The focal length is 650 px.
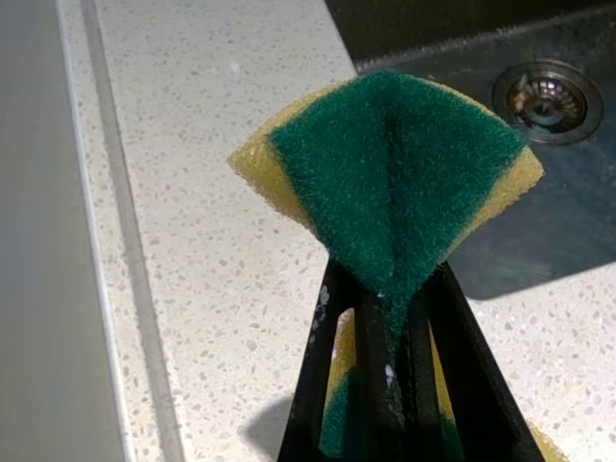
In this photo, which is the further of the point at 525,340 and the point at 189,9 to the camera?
the point at 189,9

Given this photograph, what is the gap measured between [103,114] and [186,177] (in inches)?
2.23

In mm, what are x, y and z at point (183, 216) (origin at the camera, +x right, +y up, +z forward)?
(-71, 8, 375)

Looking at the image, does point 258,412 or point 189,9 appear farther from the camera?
point 189,9

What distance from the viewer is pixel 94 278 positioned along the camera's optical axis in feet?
1.006

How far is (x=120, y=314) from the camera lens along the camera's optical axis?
30.1 centimetres

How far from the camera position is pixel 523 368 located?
311 millimetres

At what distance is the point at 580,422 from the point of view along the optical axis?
0.296m

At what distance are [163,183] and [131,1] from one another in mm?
164

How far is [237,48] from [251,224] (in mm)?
140

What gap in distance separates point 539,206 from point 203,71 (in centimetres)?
36.3

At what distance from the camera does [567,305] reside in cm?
32.7

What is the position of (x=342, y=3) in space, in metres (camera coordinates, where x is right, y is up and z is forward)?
(0.035, 0.223, 0.663)

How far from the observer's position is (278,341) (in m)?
0.330

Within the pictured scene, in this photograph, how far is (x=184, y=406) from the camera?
1.034 ft

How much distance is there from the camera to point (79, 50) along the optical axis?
1.287 feet
